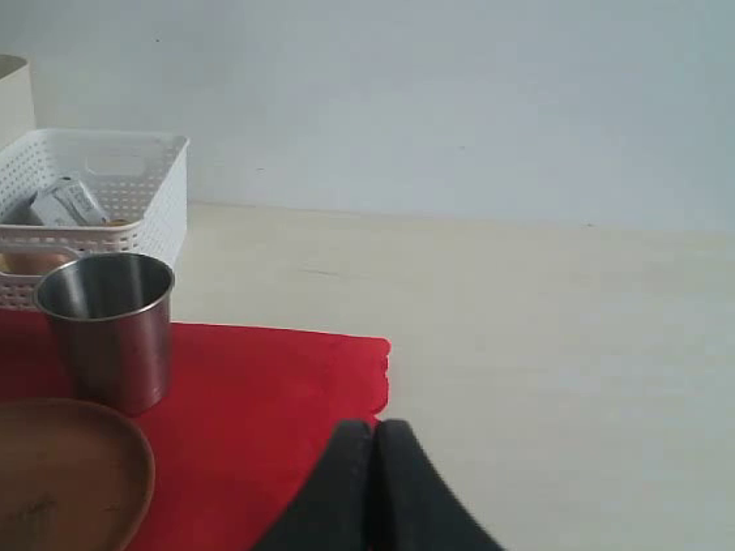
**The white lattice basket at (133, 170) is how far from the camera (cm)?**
Approximately 62.4 cm.

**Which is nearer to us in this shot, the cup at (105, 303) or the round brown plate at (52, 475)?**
The round brown plate.

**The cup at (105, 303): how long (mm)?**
Approximately 91 mm.

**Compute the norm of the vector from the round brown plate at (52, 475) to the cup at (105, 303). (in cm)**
Approximately 11.0 cm.

